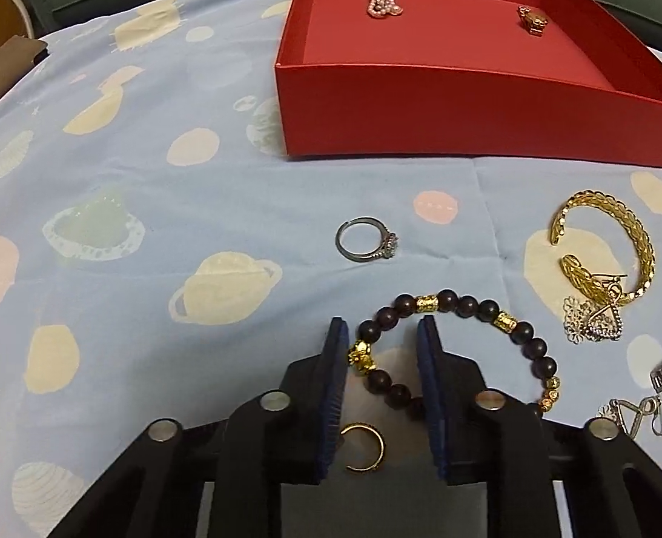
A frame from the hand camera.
**please estimate depth for the spot at (96, 382)
[inches]**
about 4.8 inches

**Depth of the spot at (378, 233) minus depth of the spot at (310, 458) (inches)?**
about 3.2 inches

**Which is the more distant of the spot at (251, 445) and the spot at (248, 16)?**
the spot at (248, 16)

**Could you estimate how far the spot at (357, 162) is from the camera (inches)?**
about 6.6 inches

